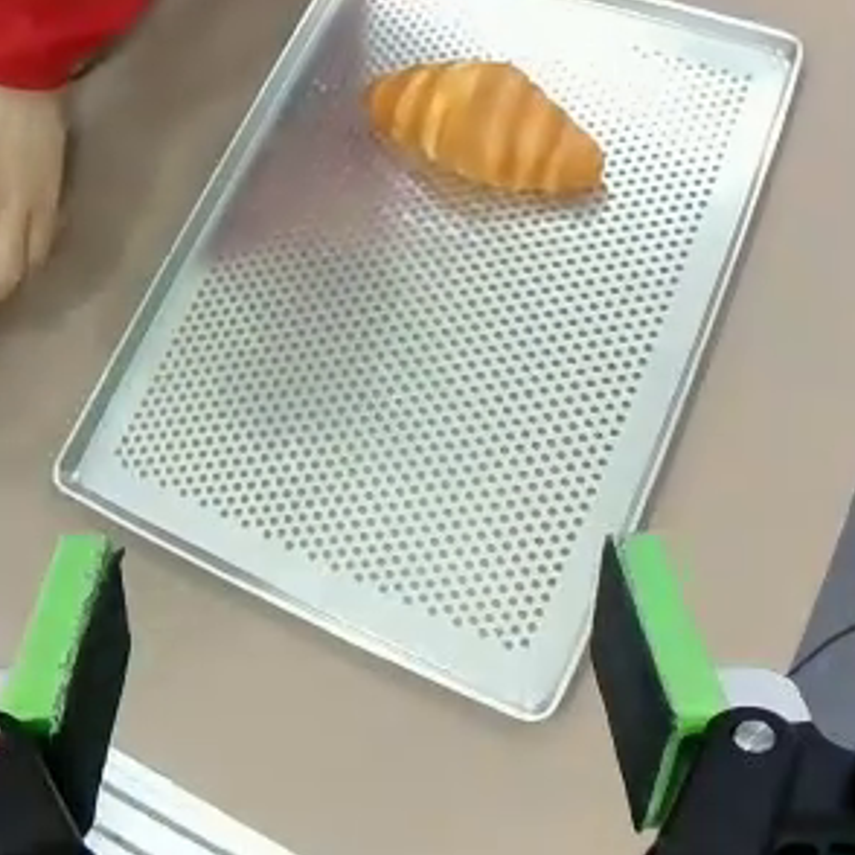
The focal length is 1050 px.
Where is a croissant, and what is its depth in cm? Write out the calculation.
Position in the image: (484, 123)
Edges: (372, 83), (604, 160)
Size in pixels = sqrt((604 - 372)**2 + (160 - 83)**2) = 244 px
Real size ~ 14.3 cm
Depth = focal length * real size / size in pixels = 1050 * 14.3 / 244 = 61.5 cm
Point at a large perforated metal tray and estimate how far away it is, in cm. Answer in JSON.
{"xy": [394, 388], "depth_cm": 56.2}
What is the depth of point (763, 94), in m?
0.576
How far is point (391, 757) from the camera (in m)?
0.485
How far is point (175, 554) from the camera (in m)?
0.555
